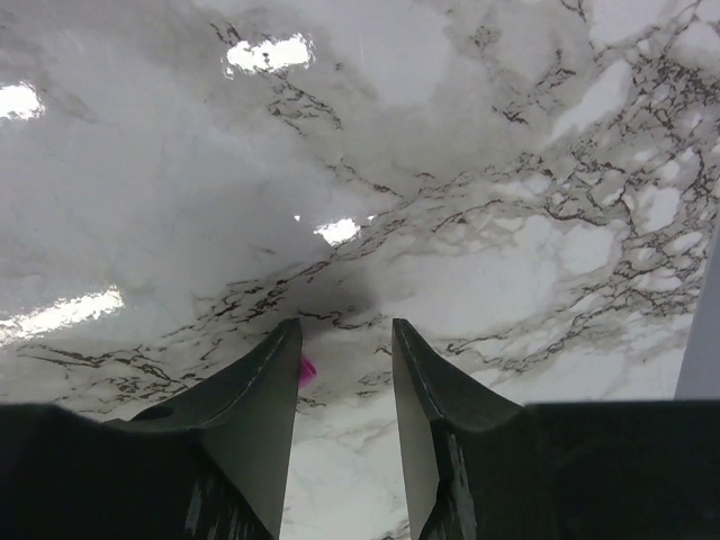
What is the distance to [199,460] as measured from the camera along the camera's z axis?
0.189 feet

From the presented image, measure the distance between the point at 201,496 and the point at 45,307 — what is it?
93 millimetres

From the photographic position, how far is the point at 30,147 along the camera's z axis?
107 millimetres

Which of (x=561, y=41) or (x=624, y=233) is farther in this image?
(x=624, y=233)

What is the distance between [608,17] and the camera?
15.5 cm

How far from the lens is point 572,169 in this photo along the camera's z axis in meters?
0.17

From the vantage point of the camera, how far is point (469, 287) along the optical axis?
0.583 feet

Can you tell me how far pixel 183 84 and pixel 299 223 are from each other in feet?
0.16

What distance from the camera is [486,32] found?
140mm

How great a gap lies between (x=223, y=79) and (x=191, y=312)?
69mm

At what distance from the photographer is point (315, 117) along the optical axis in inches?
5.11

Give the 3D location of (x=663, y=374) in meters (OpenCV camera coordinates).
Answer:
(0.180, 0.061, 0.263)

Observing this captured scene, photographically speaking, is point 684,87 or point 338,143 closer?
point 338,143

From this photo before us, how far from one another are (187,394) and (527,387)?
0.584 feet

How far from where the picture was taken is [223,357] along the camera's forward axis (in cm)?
14.8

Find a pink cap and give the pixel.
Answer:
(306, 369)

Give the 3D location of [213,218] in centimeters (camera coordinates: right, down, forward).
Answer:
(-4.4, -1.6, 13.0)

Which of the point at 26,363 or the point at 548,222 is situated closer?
the point at 26,363
